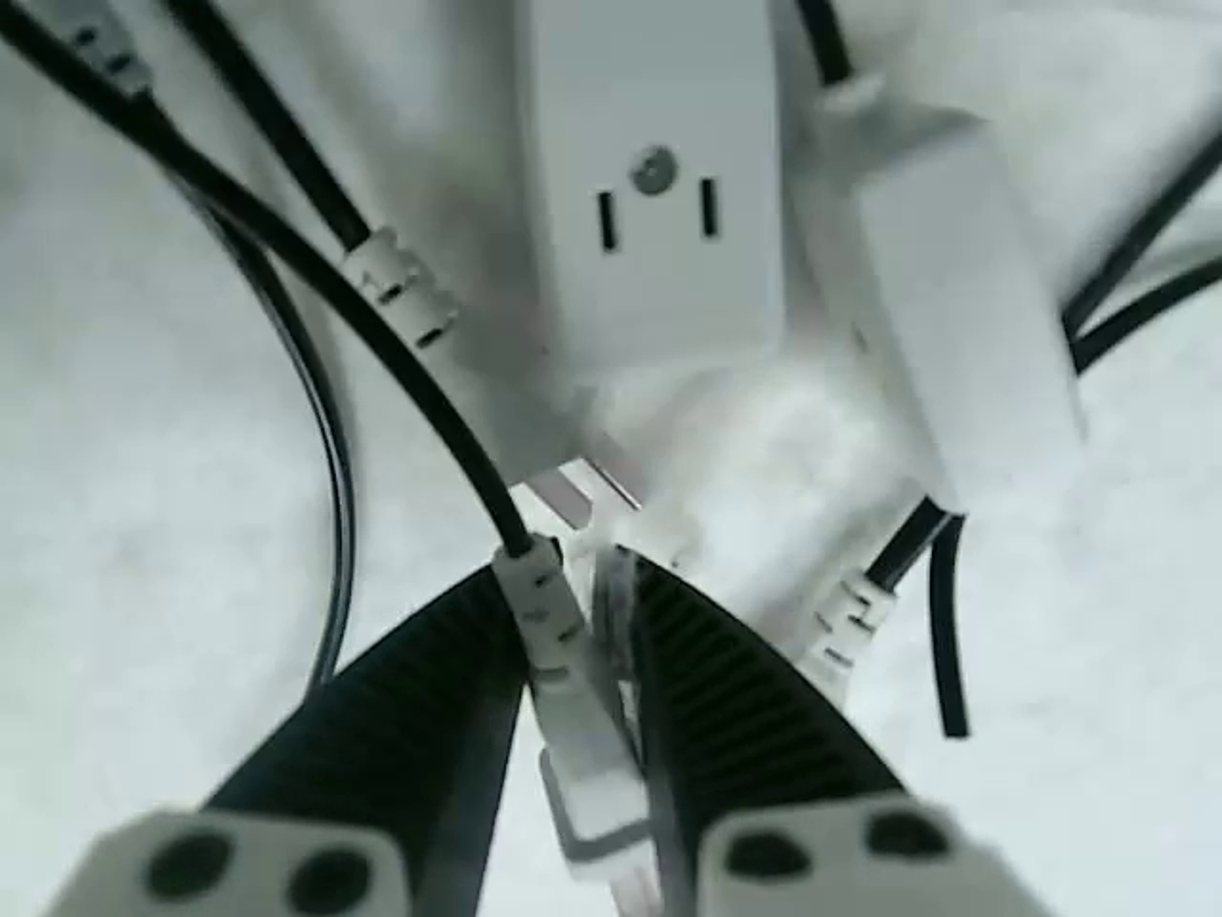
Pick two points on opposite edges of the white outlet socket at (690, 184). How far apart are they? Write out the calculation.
Physical size ≈ 3.0 cm
Endpoints: (529, 190), (779, 181)
Size in pixels = √((779 − 529)² + (190 − 181)²) = 250 px
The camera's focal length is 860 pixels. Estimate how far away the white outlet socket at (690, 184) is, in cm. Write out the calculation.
Depth = focal length × physical size / size in pixels = 860 × 3.0 / 250 = 10.3 cm
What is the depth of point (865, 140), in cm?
9.8
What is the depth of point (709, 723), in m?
0.096
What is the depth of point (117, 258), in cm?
11.8
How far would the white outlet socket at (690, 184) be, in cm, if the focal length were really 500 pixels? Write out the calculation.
Depth = focal length × physical size / size in pixels = 500 × 3.0 / 250 = 6.0 cm
